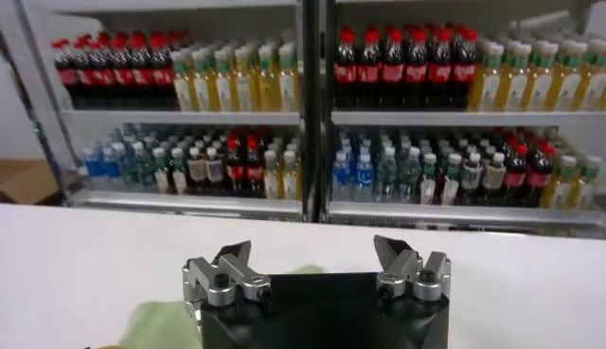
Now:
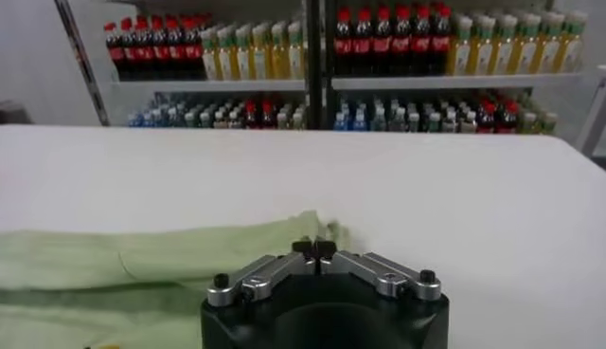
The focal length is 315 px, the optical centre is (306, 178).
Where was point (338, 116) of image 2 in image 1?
[338, 155]
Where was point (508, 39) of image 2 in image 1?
[547, 69]
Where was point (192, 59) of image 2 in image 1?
[162, 85]
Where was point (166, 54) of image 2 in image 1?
[129, 79]
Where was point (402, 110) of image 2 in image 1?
[417, 150]
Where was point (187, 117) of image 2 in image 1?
[156, 153]
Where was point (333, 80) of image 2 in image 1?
[334, 113]
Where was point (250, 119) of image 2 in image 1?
[232, 157]
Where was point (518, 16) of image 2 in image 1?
[557, 42]
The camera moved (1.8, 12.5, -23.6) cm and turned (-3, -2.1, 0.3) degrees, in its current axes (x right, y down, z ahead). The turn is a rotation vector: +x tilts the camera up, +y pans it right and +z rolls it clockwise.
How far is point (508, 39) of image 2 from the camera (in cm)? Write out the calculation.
In image 1: (547, 69)
Lens distortion: small
With the camera's turn undone = (547, 69) rotated by (3, 2.1, -0.3) degrees = (570, 45)
Disparity in x = 570 - 508 = 62 px
Pixels from centre = 570 - 306 = 264 px
Depth = (focal length * move right - pixels from centre * move ahead) / disparity = (315 * 1.8 - 264 * (-23.6)) / 62 = (567 - (-6230.4)) / 62 = 6797.4 / 62 = 109.6 cm
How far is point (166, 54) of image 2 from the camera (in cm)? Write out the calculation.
In image 1: (129, 79)
Lens distortion: small
With the camera's turn undone = (129, 79) rotated by (3, 2.1, -0.3) degrees = (140, 64)
Disparity in x = 140 - 166 = -26 px
Pixels from centre = 140 - 306 = -166 px
Depth = (focal length * move right - pixels from centre * move ahead) / disparity = (315 * 1.8 - (-166) * (-23.6)) / (-26) = (567 - 3917.6) / (-26) = -3350.6 / (-26) = 128.9 cm
